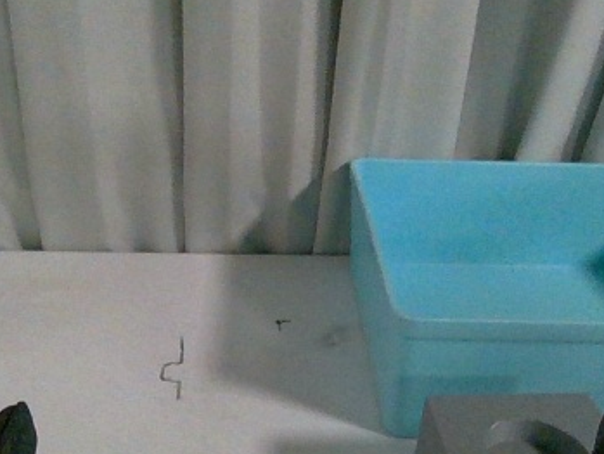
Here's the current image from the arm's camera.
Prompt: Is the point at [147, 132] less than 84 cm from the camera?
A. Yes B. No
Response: A.

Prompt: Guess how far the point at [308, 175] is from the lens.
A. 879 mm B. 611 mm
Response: B.

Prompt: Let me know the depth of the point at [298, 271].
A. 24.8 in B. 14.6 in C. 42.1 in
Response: A.

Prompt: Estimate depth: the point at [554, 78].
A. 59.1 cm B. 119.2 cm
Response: A.

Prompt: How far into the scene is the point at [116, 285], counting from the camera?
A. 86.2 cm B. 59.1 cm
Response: B.

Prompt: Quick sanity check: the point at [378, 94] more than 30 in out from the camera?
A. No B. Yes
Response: A.

